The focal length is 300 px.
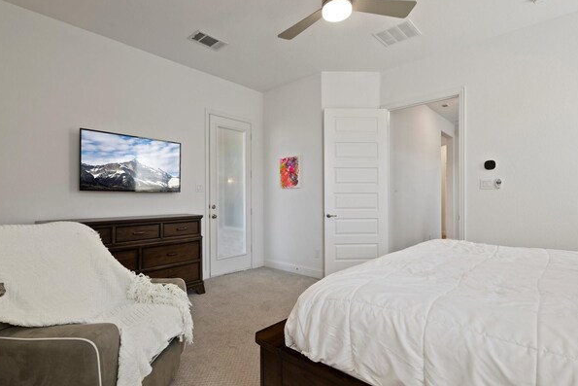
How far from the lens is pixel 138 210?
11.2ft

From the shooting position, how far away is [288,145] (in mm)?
4617

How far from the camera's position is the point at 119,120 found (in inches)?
129

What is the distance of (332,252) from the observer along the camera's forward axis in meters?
3.94

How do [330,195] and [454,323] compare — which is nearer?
[454,323]

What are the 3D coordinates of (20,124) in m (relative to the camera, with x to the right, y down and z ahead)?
(-2.42, -0.61, 2.64)

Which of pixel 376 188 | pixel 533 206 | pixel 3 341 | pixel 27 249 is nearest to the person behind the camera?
pixel 3 341

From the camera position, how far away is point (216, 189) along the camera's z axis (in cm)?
427

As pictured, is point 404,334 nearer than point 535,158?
Yes

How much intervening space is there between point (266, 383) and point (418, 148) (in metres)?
5.12

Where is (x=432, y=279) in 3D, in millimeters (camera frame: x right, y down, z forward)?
(676, 408, 1422)

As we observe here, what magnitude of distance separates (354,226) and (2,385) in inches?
137

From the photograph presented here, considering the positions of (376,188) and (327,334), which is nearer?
(327,334)

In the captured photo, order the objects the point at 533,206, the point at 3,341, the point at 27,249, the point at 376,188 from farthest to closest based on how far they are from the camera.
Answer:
the point at 376,188, the point at 533,206, the point at 27,249, the point at 3,341

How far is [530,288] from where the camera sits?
1.28 metres

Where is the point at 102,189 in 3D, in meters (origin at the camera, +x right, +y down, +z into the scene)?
(-1.94, -0.04, 3.06)

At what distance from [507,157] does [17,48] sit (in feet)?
15.9

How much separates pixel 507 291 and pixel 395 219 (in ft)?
12.6

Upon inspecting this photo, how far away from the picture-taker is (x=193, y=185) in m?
3.99

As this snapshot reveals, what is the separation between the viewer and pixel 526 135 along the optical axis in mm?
3074

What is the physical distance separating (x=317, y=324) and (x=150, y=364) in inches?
36.8

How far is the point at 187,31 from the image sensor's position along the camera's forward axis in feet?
10.2

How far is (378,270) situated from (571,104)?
2785mm
